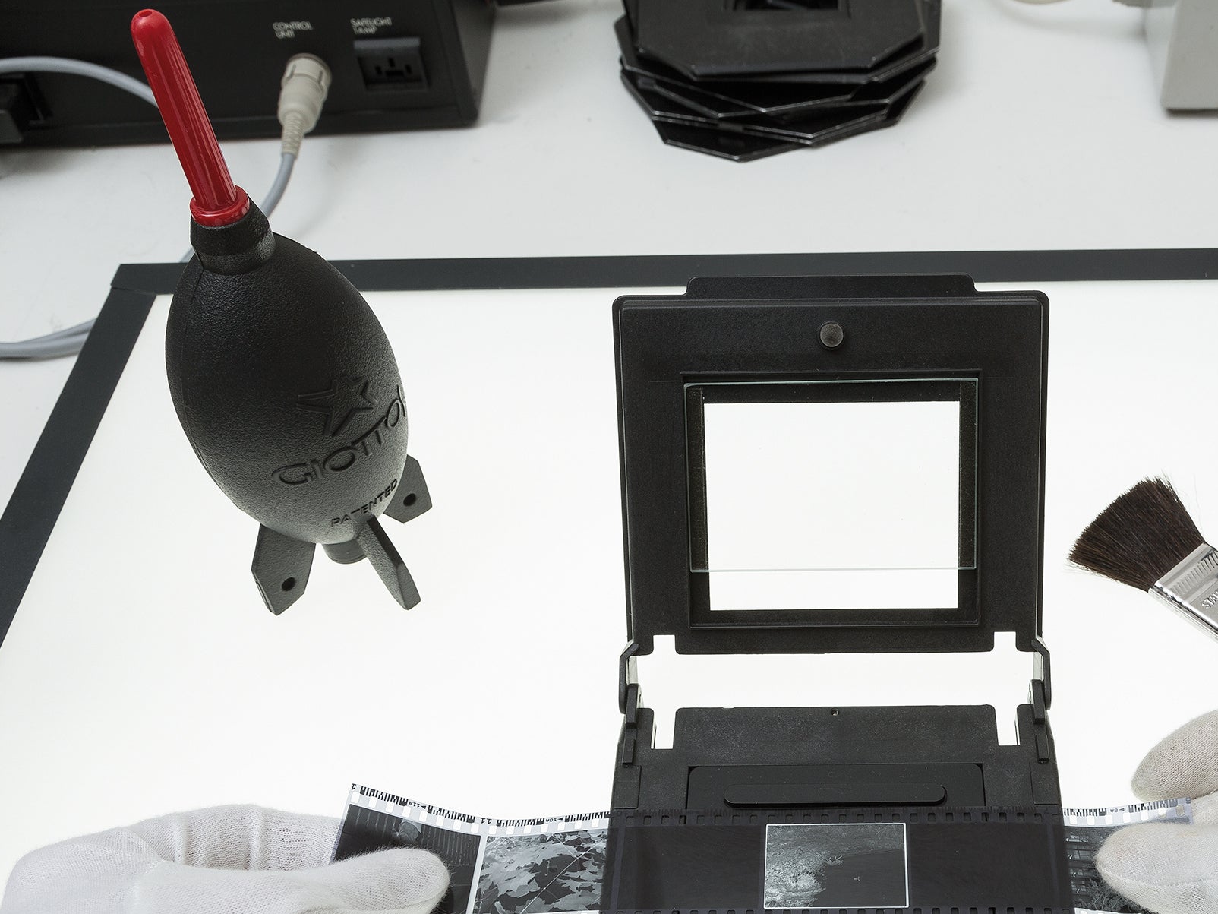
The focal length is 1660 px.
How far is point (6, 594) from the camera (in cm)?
48.1
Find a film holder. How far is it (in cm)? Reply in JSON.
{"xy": [832, 787], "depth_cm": 42.5}
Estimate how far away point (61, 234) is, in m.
0.592
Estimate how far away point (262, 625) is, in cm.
47.9
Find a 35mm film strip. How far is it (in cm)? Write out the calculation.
Pixel: (760, 864)
Opposite edges: (337, 857), (1183, 821)
Size in the image = √((1183 − 337)² + (857 − 821)²) = 847 px
Actual size ≈ 21.3 cm
Distance from the camera = focal length × actual size ÷ size in the image = 1660 × 21.3 ÷ 847 = 41.7 cm
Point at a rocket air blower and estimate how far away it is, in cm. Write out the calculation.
Pixel: (278, 367)
Opposite edges: (143, 12), (402, 604)
Size in the image = √((402 − 143)² + (604 − 12)²) = 646 px
Actual size ≈ 15.4 cm
Distance from the camera = focal length × actual size ÷ size in the image = 1660 × 15.4 ÷ 646 = 39.6 cm
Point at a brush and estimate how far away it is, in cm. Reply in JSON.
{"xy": [1214, 588], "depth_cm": 48.1}
